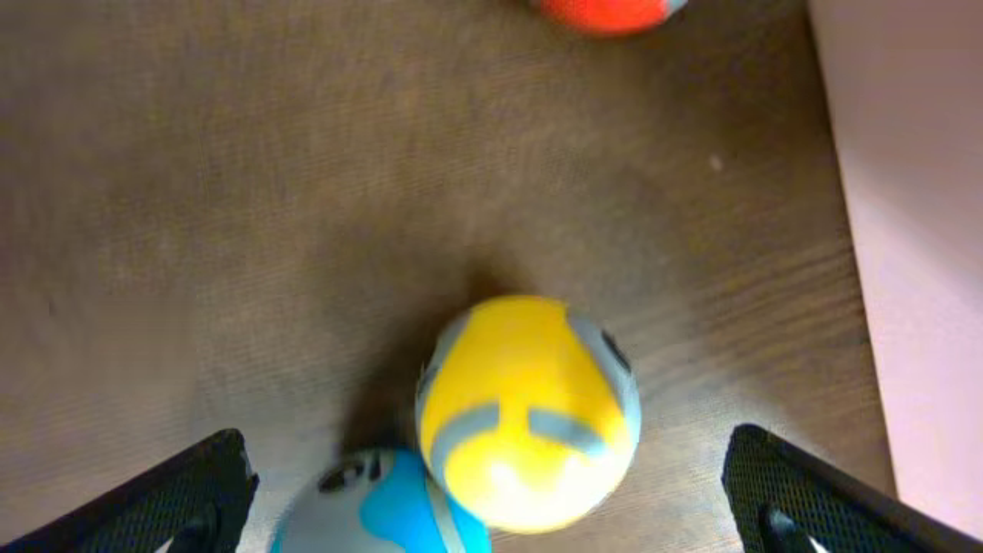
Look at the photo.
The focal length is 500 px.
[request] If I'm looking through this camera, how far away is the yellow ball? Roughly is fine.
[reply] 0.11 metres
